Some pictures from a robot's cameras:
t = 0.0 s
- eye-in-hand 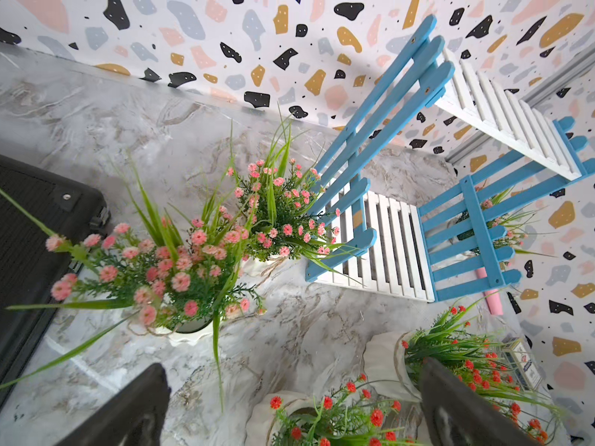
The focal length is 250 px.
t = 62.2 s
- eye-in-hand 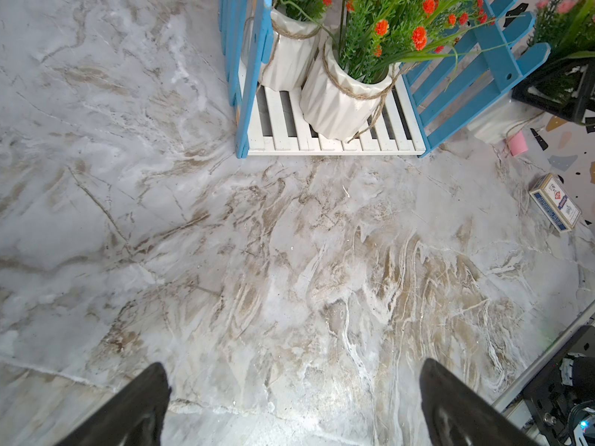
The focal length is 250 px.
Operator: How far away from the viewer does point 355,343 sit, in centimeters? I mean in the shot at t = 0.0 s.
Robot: Relative to the camera, point 355,343 sits at a depth of 40.9 cm.
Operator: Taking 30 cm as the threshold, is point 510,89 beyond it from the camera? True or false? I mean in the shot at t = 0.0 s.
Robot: true
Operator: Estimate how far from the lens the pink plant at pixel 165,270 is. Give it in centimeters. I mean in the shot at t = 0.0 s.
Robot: From the lens, the pink plant at pixel 165,270 is about 17.7 cm away.
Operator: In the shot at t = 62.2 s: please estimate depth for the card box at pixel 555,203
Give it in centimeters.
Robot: The range from the camera to the card box at pixel 555,203 is 45.2 cm.
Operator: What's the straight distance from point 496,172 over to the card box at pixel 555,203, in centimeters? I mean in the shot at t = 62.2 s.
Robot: The distance separating point 496,172 and the card box at pixel 555,203 is roughly 11.3 cm.
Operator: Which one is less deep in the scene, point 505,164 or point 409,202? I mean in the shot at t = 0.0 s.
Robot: Measured from the camera, the closer of point 505,164 and point 409,202 is point 505,164.
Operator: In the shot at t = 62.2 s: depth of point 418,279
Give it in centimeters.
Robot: Seen from the camera, point 418,279 lies at a depth of 33.4 cm.
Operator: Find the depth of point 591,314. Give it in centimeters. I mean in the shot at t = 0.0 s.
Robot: Point 591,314 is at a depth of 55.7 cm.
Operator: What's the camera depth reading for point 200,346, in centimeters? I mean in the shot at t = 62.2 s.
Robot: The estimated depth of point 200,346 from the camera is 23.1 cm.
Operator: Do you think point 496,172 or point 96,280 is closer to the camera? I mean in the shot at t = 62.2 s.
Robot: Of the two, point 496,172 and point 96,280, the one nearest the camera is point 96,280.
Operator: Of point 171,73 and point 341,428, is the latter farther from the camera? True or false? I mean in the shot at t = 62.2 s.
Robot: false
